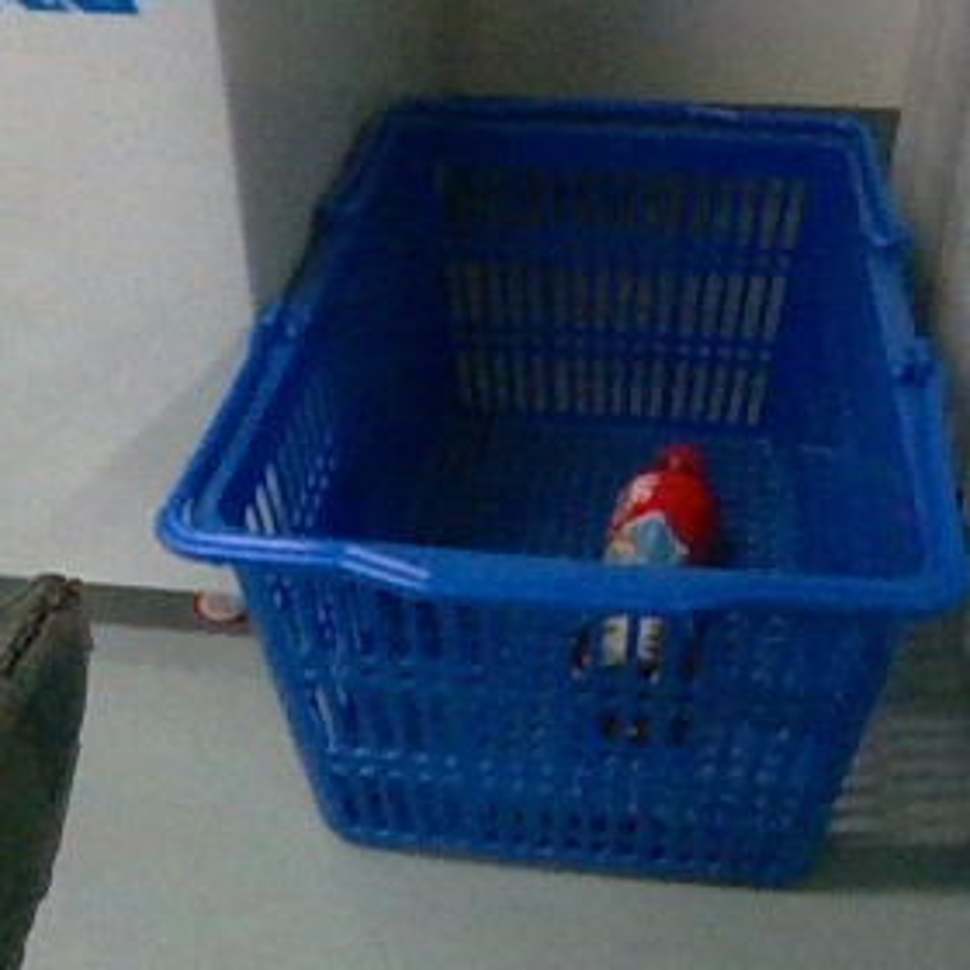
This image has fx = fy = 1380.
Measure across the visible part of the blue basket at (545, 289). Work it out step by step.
Real span ~ 33.6 cm
Edge pixels: (197, 451), (953, 514)
Span in pixels = sqrt((953 - 197)**2 + (514 - 451)**2) = 759 px
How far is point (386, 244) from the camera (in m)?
0.84
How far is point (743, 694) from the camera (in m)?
0.63
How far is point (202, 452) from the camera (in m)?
0.64
